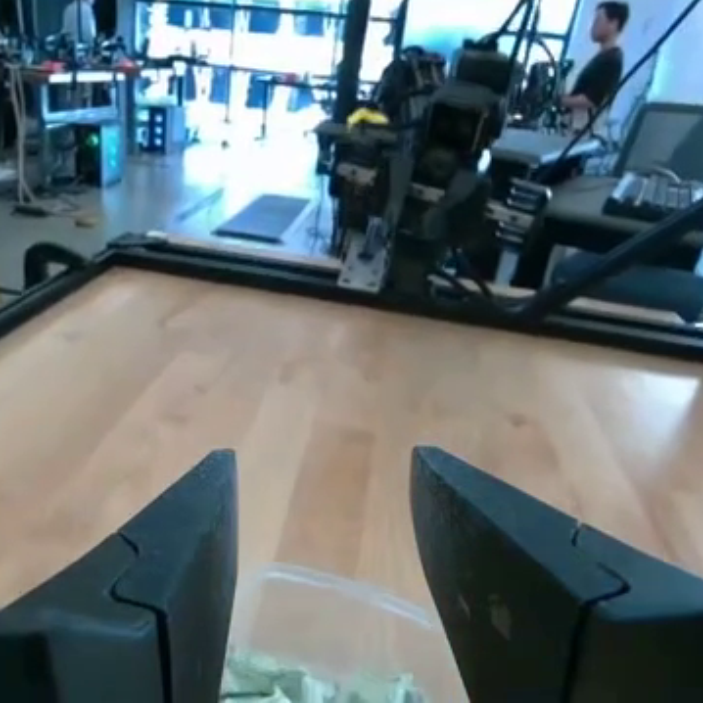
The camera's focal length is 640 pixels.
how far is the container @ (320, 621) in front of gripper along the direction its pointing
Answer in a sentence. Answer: In the gripper's forward direction, the gap from the tips to the container @ (320, 621) measures 16.6 cm.
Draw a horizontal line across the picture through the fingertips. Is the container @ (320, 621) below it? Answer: Yes.
